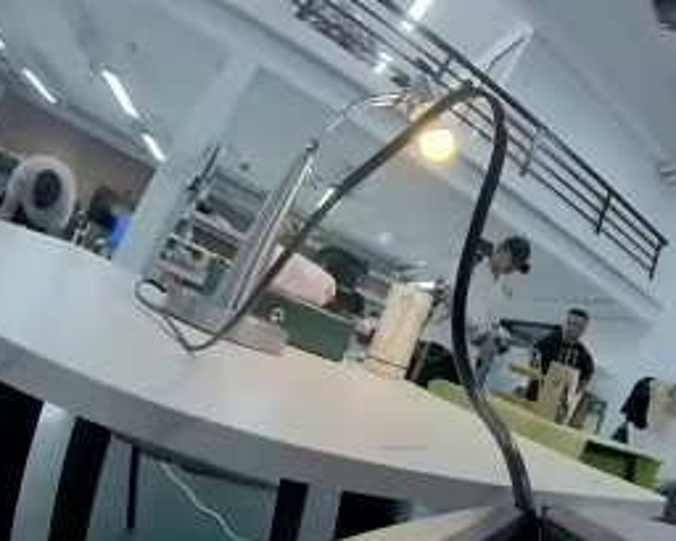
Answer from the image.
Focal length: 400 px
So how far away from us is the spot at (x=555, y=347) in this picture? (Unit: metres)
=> 2.71
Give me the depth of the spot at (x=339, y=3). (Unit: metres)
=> 3.65
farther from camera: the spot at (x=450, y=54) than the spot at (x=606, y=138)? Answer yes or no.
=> No.
